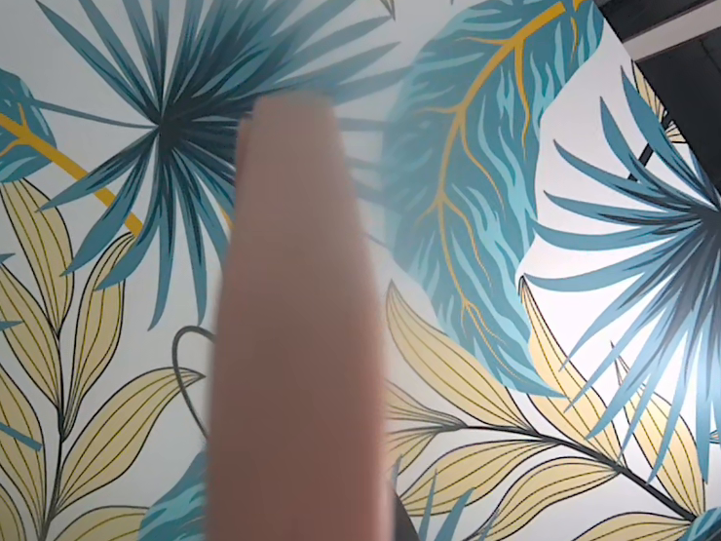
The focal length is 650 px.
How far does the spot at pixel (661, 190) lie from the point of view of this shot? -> 80.5 cm
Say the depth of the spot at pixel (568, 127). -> 78.2 cm
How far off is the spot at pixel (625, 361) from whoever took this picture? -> 82.2 cm
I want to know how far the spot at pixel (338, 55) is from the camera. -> 73.8 cm
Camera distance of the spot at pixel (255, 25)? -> 72.3 cm
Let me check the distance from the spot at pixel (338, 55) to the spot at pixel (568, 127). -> 27.7 cm
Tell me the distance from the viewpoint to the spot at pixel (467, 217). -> 77.5 cm
